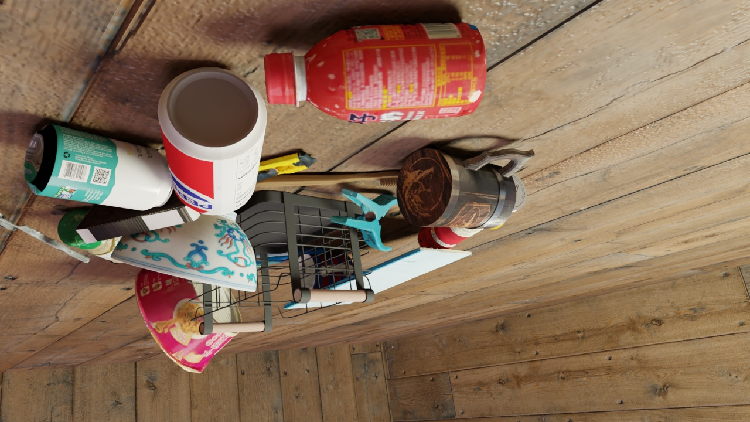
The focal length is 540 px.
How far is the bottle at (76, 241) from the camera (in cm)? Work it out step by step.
Edge pixels: (59, 220), (119, 242)
Actual span across the view ≈ 7.3 cm
Apparent span = √((119 − 59)² + (242 − 220)²) = 64 px
Distance from the camera = focal length × actual span ÷ apparent span = 540 × 7.3 ÷ 64 = 61.6 cm
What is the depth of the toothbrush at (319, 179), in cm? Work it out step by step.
Edge pixels: (264, 179), (397, 177)
Actual span across the view ≈ 14.5 cm
Apparent span = √((397 − 264)² + (179 − 177)²) = 133 px
Distance from the camera = focal length × actual span ÷ apparent span = 540 × 14.5 ÷ 133 = 58.9 cm
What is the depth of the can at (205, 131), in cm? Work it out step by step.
Edge pixels: (211, 67), (211, 214)
Actual span across the view ≈ 11.3 cm
Apparent span = 214 − 67 = 147 px
Distance from the camera = focal length × actual span ÷ apparent span = 540 × 11.3 ÷ 147 = 41.5 cm
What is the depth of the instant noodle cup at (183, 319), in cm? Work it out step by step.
Edge pixels: (141, 314), (239, 314)
Actual span across the view ≈ 14.9 cm
Apparent span = 239 − 141 = 98 px
Distance from the camera = focal length × actual span ÷ apparent span = 540 × 14.9 ÷ 98 = 82.1 cm
